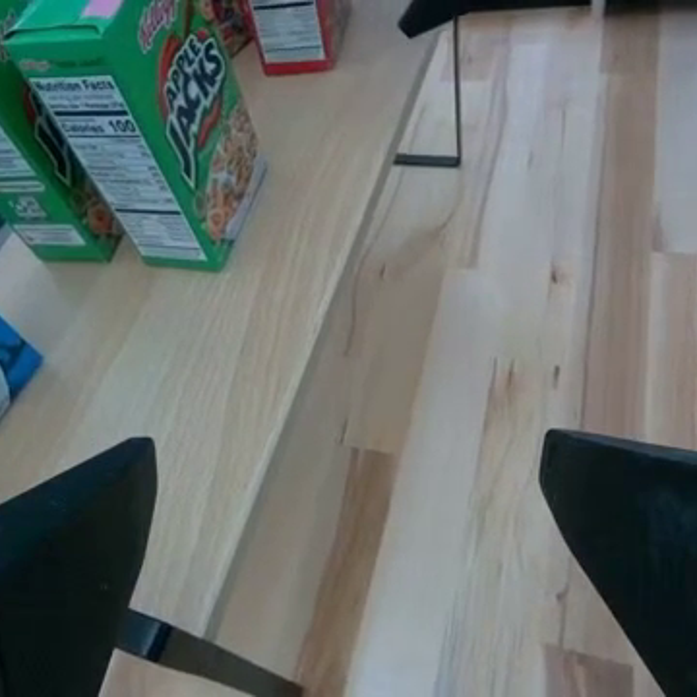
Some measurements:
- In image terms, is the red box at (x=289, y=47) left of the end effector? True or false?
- True
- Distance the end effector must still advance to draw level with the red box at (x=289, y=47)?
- 0.294 metres
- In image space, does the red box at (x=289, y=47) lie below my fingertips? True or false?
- False
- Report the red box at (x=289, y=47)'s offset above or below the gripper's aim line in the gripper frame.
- Up 0.098 metres
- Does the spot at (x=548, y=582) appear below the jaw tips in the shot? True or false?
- True
